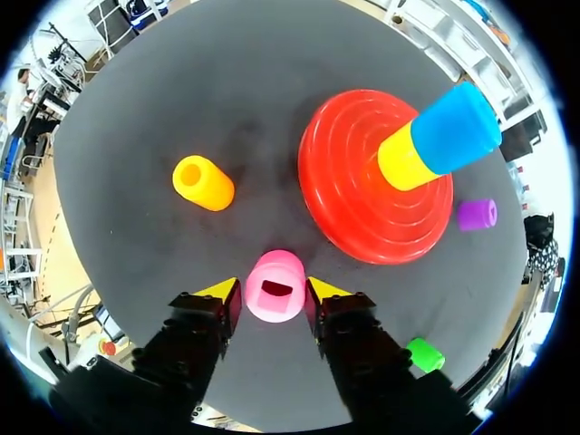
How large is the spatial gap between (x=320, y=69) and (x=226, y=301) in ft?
0.770

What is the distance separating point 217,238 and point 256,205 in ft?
0.138

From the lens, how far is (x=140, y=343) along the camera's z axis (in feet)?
0.453

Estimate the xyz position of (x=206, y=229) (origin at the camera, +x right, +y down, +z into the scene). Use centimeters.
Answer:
(-6.1, 1.5, 15.2)

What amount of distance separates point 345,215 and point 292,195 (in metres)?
0.047

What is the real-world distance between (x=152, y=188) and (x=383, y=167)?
20.5cm

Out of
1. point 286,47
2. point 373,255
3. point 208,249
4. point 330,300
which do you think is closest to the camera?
point 330,300

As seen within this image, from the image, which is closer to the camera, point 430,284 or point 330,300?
point 330,300

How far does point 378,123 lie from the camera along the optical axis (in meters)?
0.139

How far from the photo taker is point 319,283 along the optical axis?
0.312ft

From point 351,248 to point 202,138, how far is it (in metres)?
0.161

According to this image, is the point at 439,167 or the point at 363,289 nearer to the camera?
the point at 439,167

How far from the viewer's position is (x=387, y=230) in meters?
0.130

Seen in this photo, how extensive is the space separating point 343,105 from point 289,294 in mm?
154

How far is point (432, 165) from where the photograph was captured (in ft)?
0.286

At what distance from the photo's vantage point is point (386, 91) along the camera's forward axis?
170 mm

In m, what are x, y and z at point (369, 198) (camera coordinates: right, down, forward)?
(0.067, -0.010, 0.133)

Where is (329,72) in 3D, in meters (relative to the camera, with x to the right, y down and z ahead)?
(0.057, -0.158, 0.171)

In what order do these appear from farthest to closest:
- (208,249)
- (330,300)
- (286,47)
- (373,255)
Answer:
(286,47) → (208,249) → (373,255) → (330,300)

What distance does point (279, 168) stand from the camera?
0.519 ft

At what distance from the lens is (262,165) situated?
158 mm

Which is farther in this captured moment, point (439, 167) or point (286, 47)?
point (286, 47)

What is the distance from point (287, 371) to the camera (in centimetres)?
13.9
